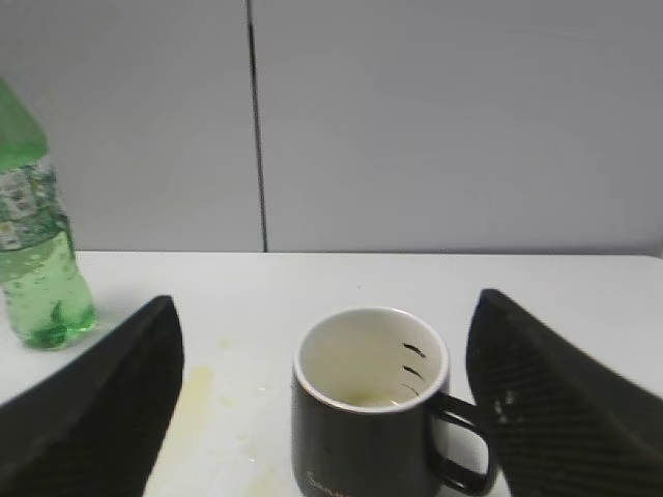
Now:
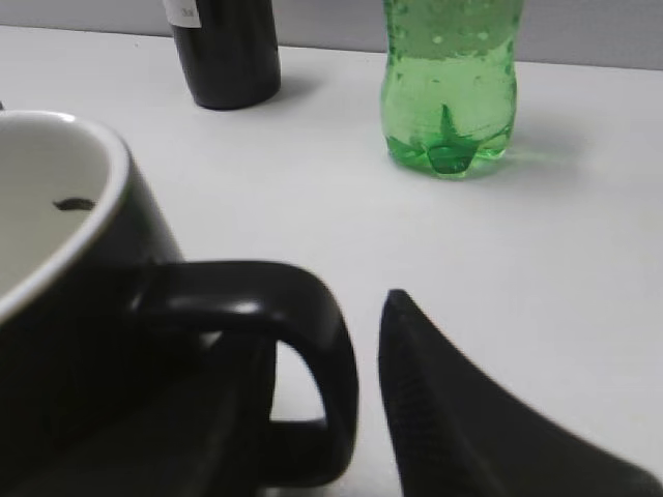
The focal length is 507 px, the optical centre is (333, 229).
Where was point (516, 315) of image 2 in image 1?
hidden
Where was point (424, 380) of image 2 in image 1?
on the gripper
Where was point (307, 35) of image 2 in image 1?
out of view
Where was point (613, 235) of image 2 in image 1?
hidden
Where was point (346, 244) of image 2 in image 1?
out of view
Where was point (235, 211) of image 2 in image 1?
out of view
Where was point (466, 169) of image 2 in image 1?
[65, 341]
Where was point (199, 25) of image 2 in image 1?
out of view
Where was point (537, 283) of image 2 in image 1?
hidden
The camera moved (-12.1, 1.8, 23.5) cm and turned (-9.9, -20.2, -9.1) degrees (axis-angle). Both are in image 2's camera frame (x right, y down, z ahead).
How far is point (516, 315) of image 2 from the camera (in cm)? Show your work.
In image 1: hidden, so can't triangulate
Depth ~ 16.0 cm
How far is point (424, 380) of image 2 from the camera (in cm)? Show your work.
In image 1: it moves with the camera, so can't triangulate
Depth ~ 8.2 cm
